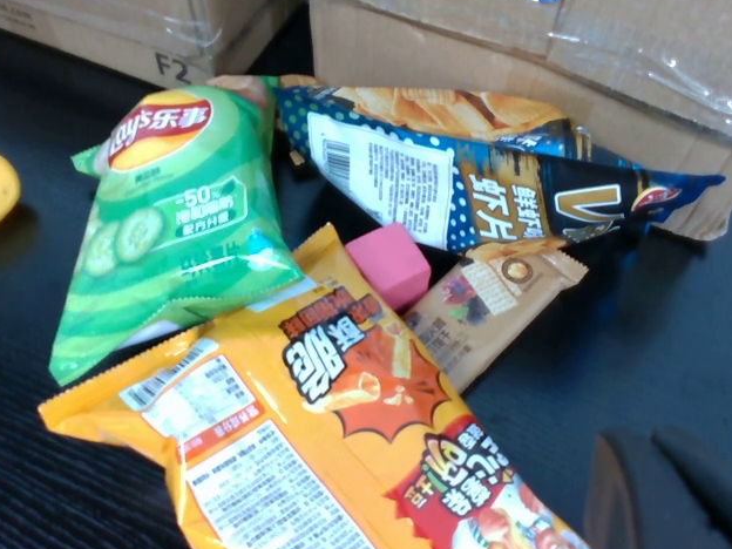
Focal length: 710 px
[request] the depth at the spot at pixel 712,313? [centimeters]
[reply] 42.8 cm, roughly.
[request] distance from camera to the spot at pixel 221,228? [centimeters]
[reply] About 34.2 cm from the camera.
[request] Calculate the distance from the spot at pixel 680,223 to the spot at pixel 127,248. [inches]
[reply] Just about 13.0 in.
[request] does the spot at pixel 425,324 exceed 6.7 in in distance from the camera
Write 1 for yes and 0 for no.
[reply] 1
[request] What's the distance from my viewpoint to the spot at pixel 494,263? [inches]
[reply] 16.5 in, roughly.
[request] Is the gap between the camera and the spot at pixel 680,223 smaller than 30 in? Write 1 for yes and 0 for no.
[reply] 1
